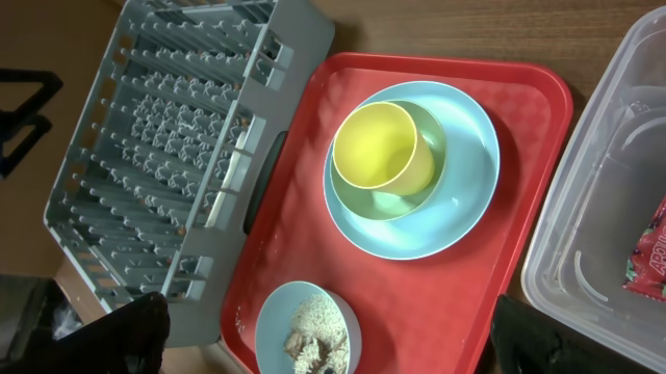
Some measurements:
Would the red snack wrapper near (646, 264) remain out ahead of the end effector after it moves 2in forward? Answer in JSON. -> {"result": true}
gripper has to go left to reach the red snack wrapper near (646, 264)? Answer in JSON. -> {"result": false}
